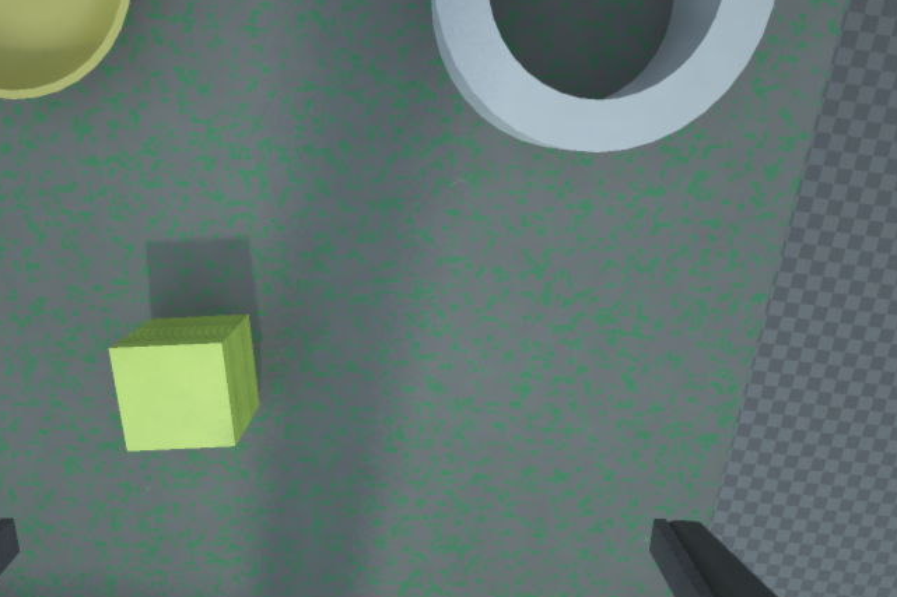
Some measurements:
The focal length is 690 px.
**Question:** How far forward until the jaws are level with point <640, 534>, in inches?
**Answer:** 6.9 in from the fingertips.

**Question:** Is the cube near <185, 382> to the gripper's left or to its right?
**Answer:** Should be left.

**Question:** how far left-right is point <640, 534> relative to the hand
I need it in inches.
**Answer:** Close to 4.8 in to the right.

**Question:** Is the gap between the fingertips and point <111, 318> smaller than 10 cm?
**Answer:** No.

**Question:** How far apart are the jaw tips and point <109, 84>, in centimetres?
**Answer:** It measures 22.8 cm.

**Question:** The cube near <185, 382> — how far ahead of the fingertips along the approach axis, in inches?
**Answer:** Approx. 5.6 in.

